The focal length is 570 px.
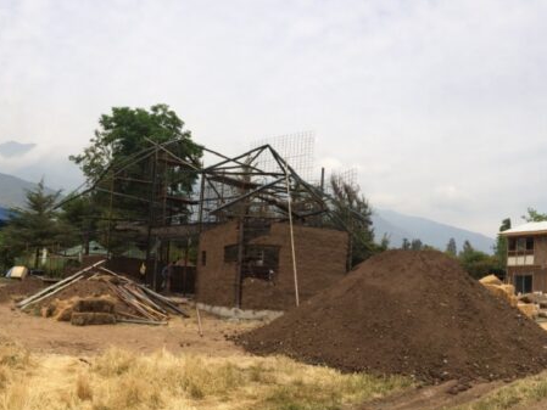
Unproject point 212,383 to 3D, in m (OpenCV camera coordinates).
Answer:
(-0.91, 2.66, 8.29)

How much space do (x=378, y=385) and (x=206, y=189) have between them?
16335 millimetres

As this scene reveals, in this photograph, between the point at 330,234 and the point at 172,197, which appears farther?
the point at 172,197

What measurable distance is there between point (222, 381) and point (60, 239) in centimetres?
2984

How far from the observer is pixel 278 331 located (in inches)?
515

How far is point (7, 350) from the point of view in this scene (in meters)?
10.1

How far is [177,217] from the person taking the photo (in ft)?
92.1

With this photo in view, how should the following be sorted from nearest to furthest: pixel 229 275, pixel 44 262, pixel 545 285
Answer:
1. pixel 229 275
2. pixel 44 262
3. pixel 545 285

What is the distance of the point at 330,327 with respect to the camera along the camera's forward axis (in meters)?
12.2

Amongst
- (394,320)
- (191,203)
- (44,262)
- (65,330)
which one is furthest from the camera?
(44,262)

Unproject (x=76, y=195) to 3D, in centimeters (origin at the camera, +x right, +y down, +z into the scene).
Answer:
(-1136, -56, 3215)

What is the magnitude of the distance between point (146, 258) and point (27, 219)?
12.3 meters

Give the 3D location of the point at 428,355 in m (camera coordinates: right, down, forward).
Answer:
(2.89, 2.83, 10.65)

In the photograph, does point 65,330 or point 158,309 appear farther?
point 158,309

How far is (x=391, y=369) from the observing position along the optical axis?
10244 mm

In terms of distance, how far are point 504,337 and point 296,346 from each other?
172 inches

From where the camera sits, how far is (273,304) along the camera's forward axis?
18.9 m

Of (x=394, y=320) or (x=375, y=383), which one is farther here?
(x=394, y=320)

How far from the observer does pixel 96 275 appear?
69.8ft

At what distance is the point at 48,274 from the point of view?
32.5 m

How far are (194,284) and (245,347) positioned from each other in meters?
15.0

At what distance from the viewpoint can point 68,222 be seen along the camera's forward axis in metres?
39.1

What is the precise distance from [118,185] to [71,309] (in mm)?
18546
